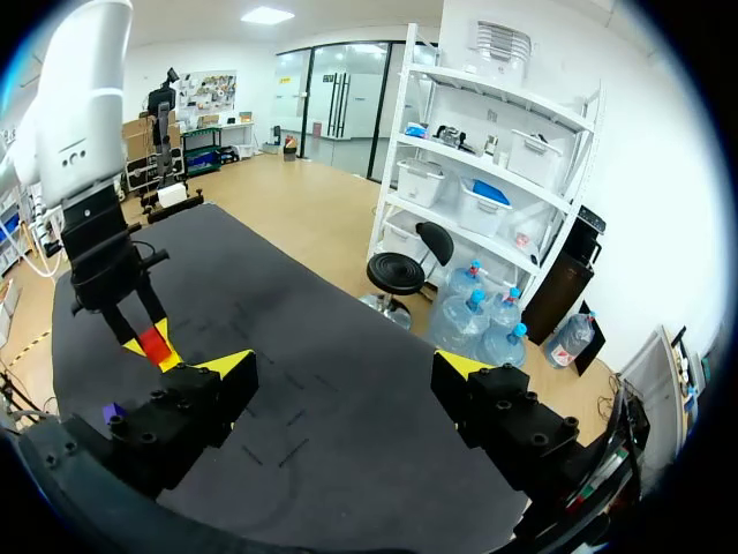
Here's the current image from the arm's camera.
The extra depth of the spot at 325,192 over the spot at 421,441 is 2.6 metres.
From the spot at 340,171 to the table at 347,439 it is 3.8 metres.
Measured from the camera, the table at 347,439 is 0.3 metres away.
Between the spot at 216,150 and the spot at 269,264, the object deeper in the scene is the spot at 216,150.
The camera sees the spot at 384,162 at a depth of 3.3 metres.
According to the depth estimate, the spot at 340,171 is 3.7 metres from the camera.
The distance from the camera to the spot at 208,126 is 3.0 metres.
